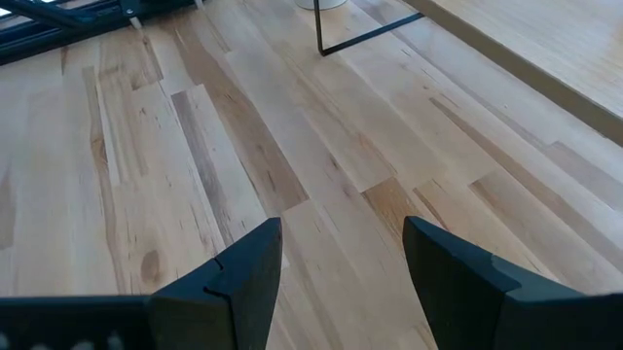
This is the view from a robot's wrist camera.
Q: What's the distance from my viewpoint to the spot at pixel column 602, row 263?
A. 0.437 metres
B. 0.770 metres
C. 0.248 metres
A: C.
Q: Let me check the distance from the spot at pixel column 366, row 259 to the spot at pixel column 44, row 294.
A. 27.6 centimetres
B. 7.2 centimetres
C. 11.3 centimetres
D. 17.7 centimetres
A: A.
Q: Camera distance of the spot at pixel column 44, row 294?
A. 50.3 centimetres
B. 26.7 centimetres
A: B.
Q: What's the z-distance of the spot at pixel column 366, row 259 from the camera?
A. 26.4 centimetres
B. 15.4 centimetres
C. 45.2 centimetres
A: A.
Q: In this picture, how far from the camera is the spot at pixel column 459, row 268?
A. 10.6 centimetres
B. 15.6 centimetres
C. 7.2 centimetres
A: C.
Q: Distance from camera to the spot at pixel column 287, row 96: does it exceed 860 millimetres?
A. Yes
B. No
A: B.
